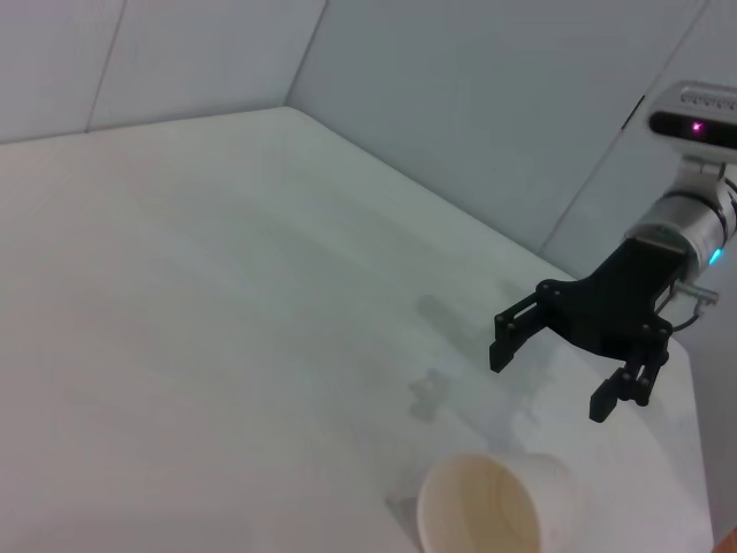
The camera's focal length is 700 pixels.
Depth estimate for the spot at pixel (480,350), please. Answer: Around 62.6 centimetres.
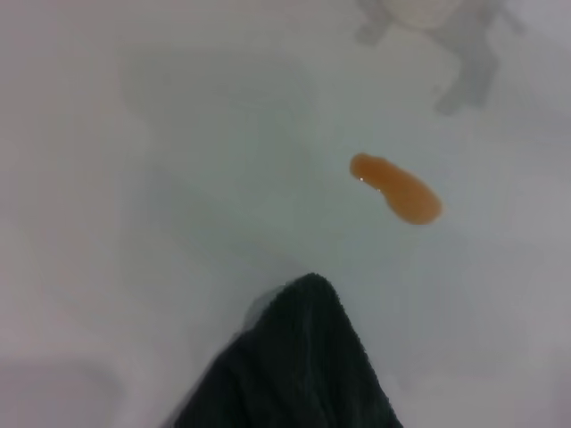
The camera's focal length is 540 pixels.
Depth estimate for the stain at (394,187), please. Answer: Around 31.4 centimetres.
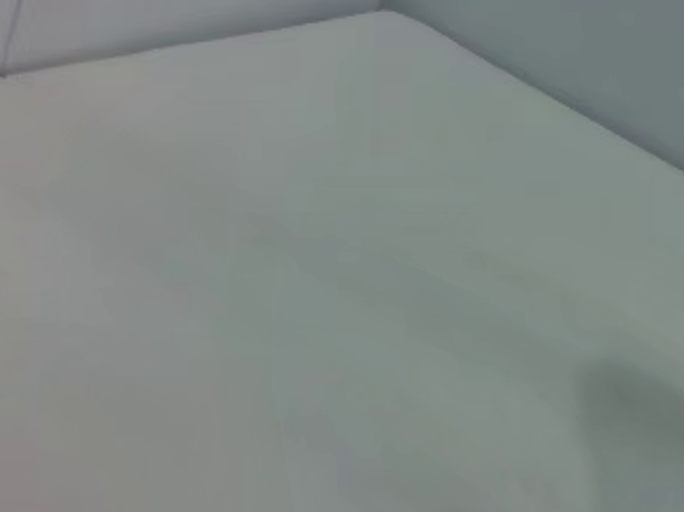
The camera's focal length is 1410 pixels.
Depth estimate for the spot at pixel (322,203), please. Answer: Around 68.2 centimetres.
